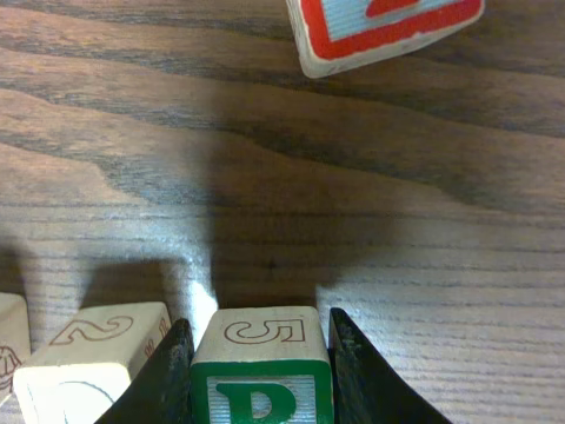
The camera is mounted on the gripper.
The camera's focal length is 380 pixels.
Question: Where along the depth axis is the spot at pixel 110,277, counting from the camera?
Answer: approximately 11.1 centimetres

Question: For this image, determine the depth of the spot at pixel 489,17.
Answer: approximately 9.4 centimetres

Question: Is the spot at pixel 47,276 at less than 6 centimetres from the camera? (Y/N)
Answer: N

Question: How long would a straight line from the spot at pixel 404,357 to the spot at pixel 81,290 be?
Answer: approximately 9.9 centimetres

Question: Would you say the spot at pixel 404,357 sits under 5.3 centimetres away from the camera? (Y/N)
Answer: N

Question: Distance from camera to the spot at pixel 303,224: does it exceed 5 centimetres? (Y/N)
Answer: Y

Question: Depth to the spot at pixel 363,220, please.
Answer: approximately 10.6 centimetres

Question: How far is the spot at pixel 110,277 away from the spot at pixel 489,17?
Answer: approximately 12.2 centimetres

